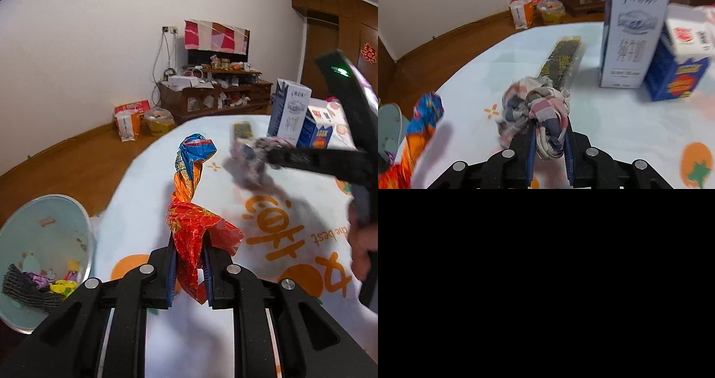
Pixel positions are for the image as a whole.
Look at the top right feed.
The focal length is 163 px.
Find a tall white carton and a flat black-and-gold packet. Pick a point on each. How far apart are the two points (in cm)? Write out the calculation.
Tall white carton: at (633, 36), depth ≈ 13.7 cm
Flat black-and-gold packet: at (562, 65), depth ≈ 20.7 cm
Difference across the image ≈ 6.7 cm
Depth difference = 20.7 - 13.7 = 7.0 cm
Total distance = √(difference across the image² + depth difference²) = √(6.7² + 7.0²) = 9.7 cm
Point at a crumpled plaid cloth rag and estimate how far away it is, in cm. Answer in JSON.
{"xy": [539, 109], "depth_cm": 10.9}
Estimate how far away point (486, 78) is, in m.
0.223
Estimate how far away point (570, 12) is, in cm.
156.2
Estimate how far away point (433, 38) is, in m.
1.670
